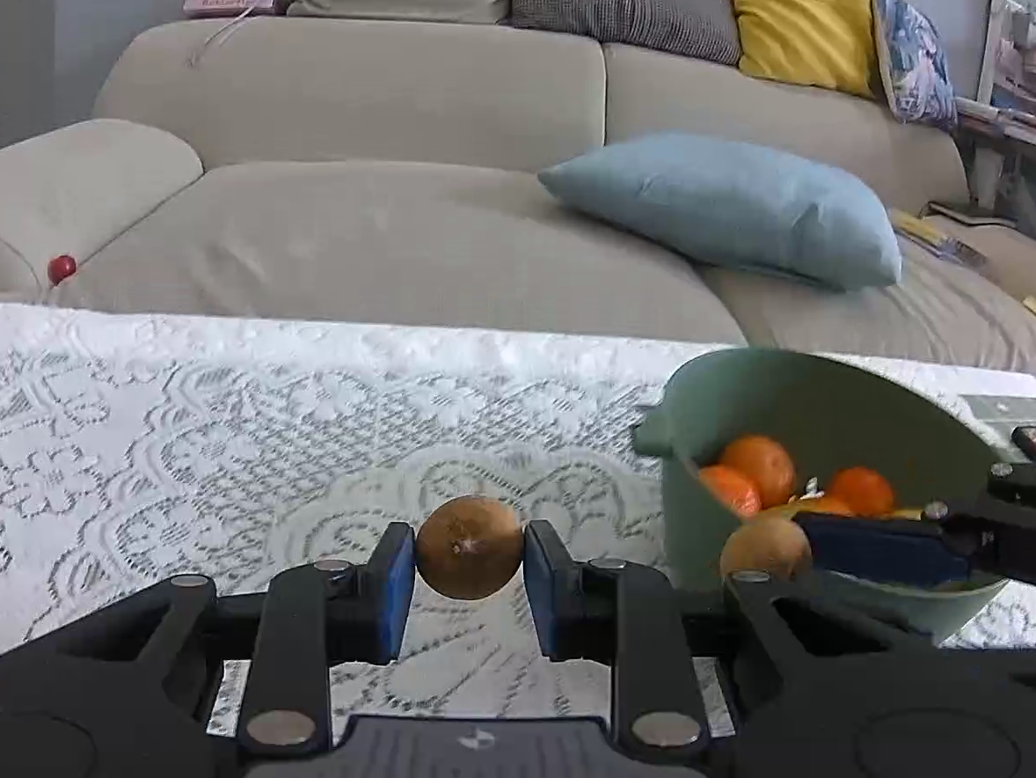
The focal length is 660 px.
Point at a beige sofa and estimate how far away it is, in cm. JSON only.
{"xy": [383, 216], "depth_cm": 73.1}
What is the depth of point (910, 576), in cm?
14.2
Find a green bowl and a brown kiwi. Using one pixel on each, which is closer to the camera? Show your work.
Green bowl: pixel (807, 392), depth ~ 34.5 cm
Brown kiwi: pixel (470, 547), depth ~ 14.6 cm
Depths: 14.6 < 34.5
Answer: brown kiwi
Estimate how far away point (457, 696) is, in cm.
23.1
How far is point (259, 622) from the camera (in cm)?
9.0
